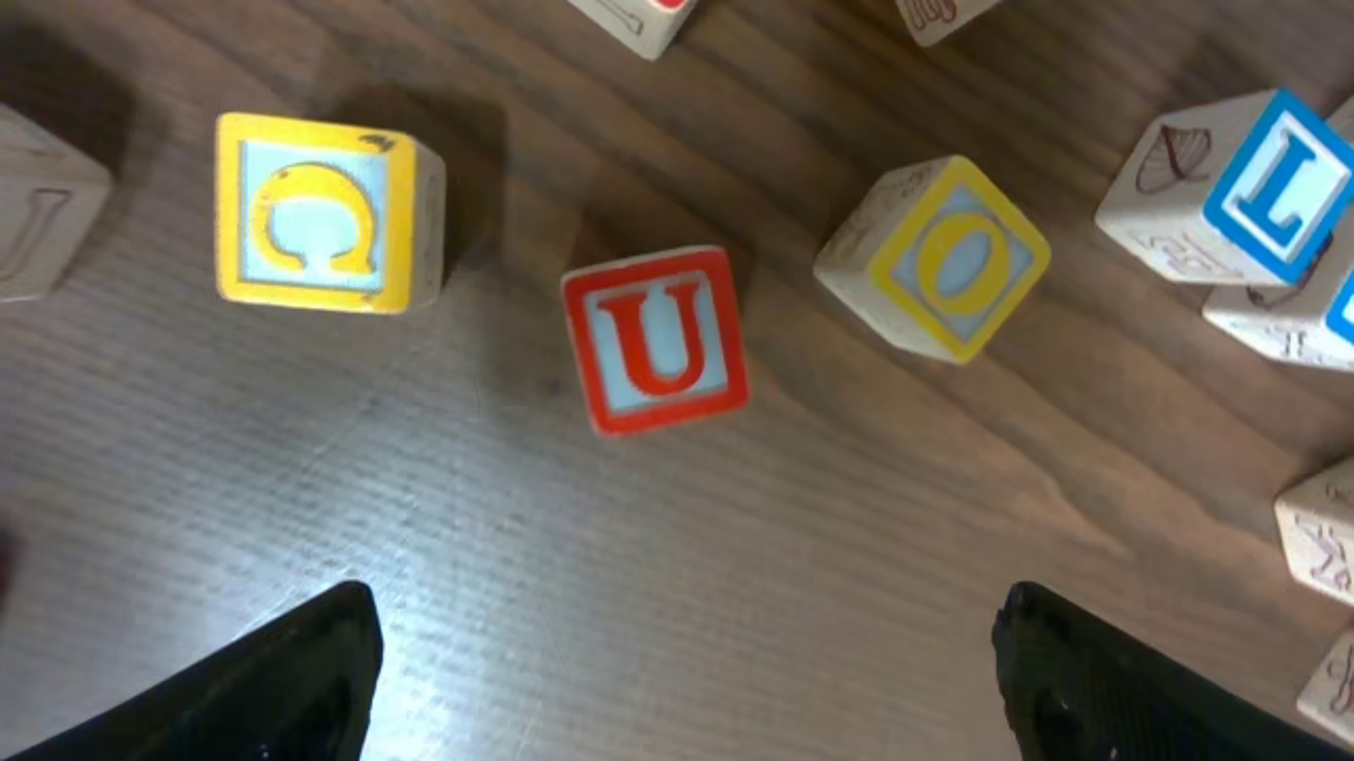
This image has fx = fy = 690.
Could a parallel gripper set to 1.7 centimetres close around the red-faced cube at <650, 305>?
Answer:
no
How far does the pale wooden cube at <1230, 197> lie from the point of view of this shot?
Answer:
About 14 centimetres.
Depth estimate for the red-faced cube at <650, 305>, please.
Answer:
Somewhere near 12 centimetres.
